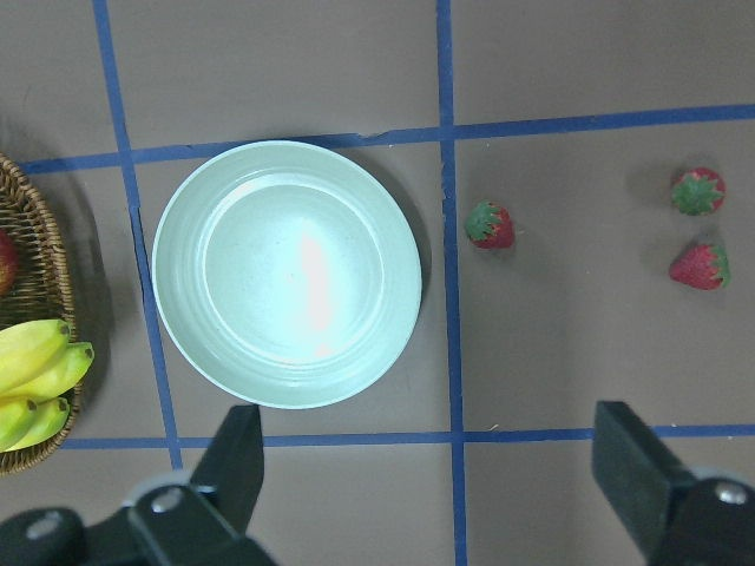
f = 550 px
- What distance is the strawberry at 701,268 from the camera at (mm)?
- About 369mm from the camera.
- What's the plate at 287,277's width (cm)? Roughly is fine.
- My estimate is 20cm.
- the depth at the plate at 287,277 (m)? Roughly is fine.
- Depth: 0.42m.
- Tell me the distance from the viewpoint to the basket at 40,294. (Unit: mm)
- It's 432mm away.
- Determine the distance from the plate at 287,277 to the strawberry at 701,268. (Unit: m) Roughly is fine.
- It's about 0.29m.
